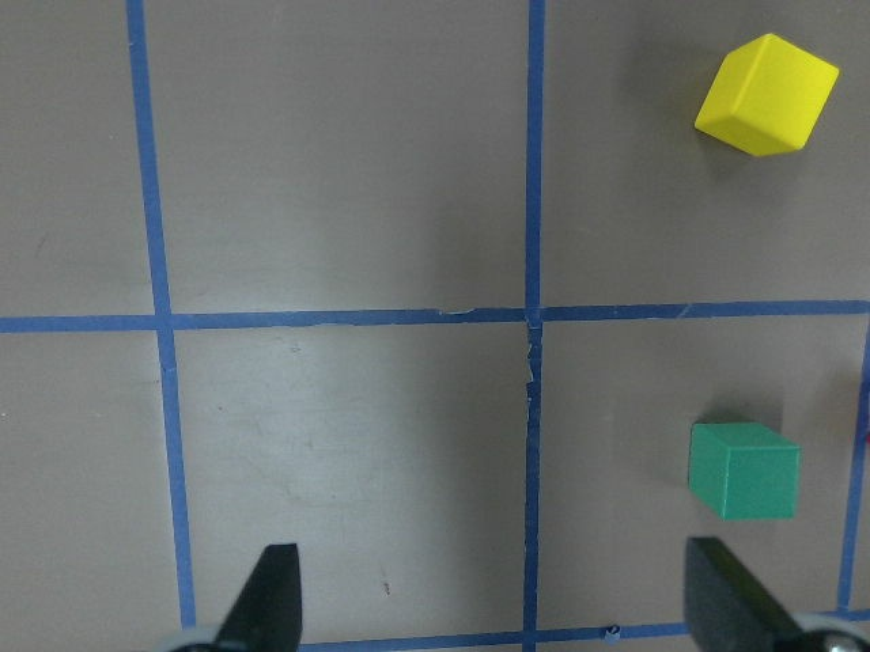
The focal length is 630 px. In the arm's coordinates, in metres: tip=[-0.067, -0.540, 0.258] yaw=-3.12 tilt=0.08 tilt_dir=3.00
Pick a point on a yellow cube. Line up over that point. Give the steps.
Yellow cube: pixel (771, 87)
Going straight down, the gripper lands at: (429, 365)
Error right in the image ≈ 0.195 m
Error up in the image ≈ 0.166 m
Image right, in the arm's axes = (cos(yaw), sin(yaw)) = (cos(-3.12), sin(-3.12)) = (-1.000, -0.022)
Image up, in the arm's axes = (-sin(yaw), cos(yaw)) = (0.022, -1.000)
Move = error right · image right + error up · image up = 0.195 · (-1.000, -0.022) + 0.166 · (0.022, -1.000) = (-0.191, -0.170) m
Target = tip + move = (-0.067, -0.540) + (-0.191, -0.170) = (-0.258, -0.710) m
Length of the move = √((-0.191)² + (-0.170)²) = 0.256 m
Already lined up (within 0.02 m)? 0.256 ≥ 0.02, so no
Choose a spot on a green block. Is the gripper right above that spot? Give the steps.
Green block: pixel (744, 467)
Going straight down, the gripper lands at: (429, 365)
Error right in the image ≈ 0.194 m
Error up in the image ≈ -0.063 m
Image right, in the arm's axes = (cos(yaw), sin(yaw)) = (cos(-3.12), sin(-3.12)) = (-1.000, -0.022)
Image up, in the arm's axes = (-sin(yaw), cos(yaw)) = (0.022, -1.000)
Move = error right · image right + error up · image up = 0.194 · (-1.000, -0.022) + (-0.063) · (0.022, -1.000) = (-0.195, 0.059) m
Target = tip + move = (-0.067, -0.540) + (-0.195, 0.059) = (-0.262, -0.481) m
Length of the move = √((-0.195)² + 0.059²) = 0.204 m
Lined up (within 0.02 m)? 0.204 ≥ 0.02, so no
